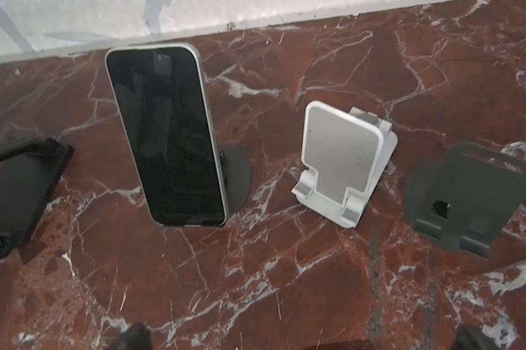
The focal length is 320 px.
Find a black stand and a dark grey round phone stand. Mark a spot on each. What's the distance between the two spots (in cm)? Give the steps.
Black stand: pixel (467, 191), depth ≈ 23.9 cm
Dark grey round phone stand: pixel (234, 156), depth ≈ 35.3 cm
Gap across the image ≈ 19.6 cm
Depth gap = 35.3 − 23.9 = 11.4 cm
Straight-line distance = √(gap across the image² + depth gap²) = √(19.6² + 11.4²) = 22.7 cm
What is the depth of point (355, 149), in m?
0.253
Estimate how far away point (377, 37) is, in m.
0.414
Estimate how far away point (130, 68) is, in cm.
23.6
